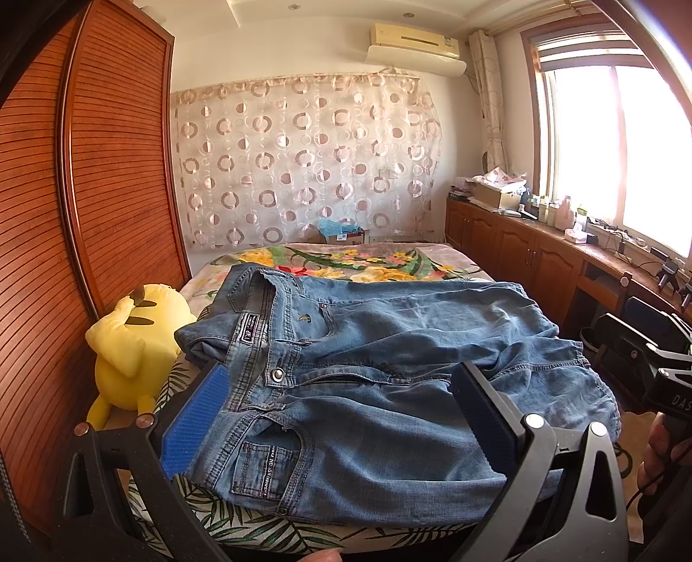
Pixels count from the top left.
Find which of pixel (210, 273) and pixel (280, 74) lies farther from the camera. pixel (280, 74)
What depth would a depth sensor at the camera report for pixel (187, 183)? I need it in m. 1.82 m
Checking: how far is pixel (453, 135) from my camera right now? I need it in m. 1.91 m
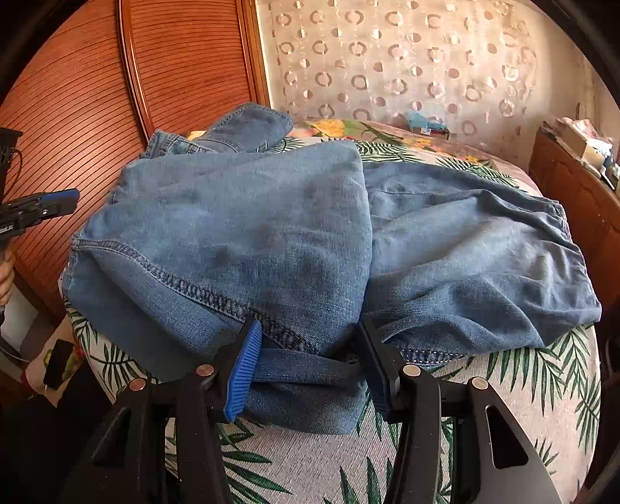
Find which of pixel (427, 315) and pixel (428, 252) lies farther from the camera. pixel (428, 252)
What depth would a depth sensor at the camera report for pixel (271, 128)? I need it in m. 0.43 m
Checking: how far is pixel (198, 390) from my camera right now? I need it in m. 0.07 m
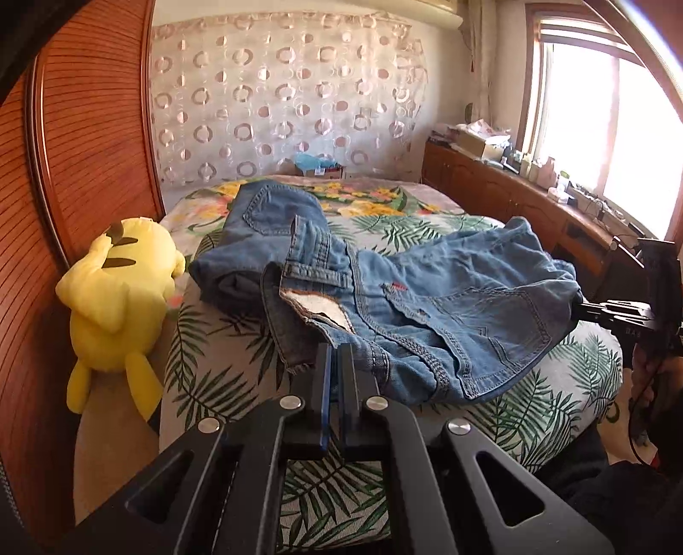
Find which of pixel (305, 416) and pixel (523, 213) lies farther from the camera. pixel (523, 213)
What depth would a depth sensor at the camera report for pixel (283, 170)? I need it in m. 1.91 m
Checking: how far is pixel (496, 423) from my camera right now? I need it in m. 0.18 m
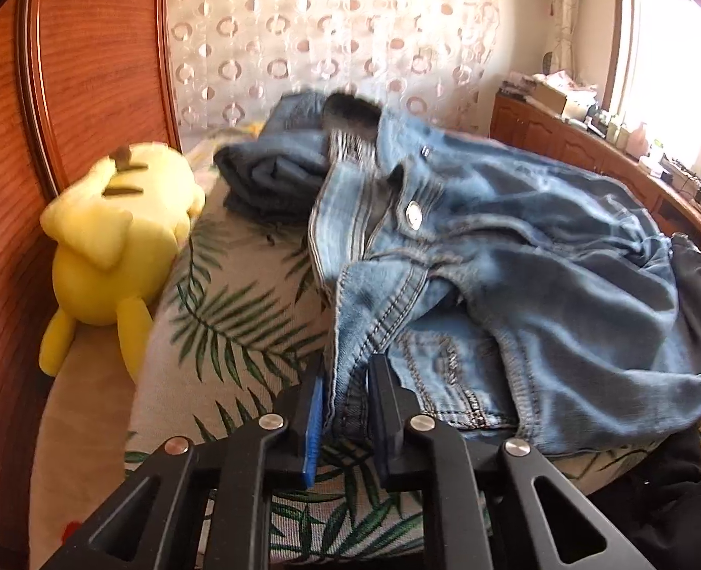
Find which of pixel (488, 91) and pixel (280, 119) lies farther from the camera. pixel (488, 91)
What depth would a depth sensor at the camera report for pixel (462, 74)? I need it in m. 1.68 m
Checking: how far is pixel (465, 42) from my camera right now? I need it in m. 1.51 m
